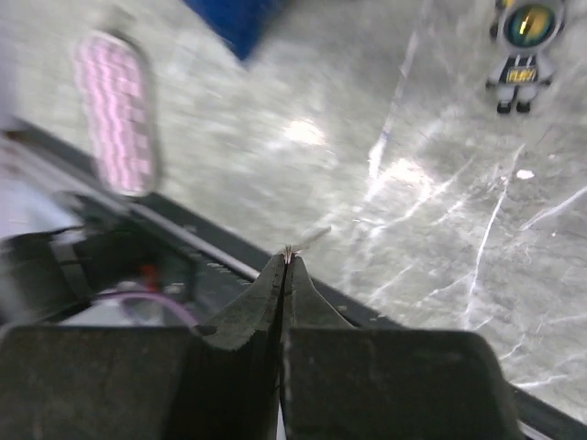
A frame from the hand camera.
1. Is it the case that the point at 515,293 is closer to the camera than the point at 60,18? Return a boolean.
true
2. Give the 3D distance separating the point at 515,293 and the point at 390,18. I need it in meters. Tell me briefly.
The distance is about 0.185 metres.
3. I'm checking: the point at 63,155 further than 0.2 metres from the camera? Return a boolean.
true
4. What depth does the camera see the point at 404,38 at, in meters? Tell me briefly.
0.214 metres, roughly.
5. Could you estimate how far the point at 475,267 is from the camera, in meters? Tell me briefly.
0.231 metres, roughly.
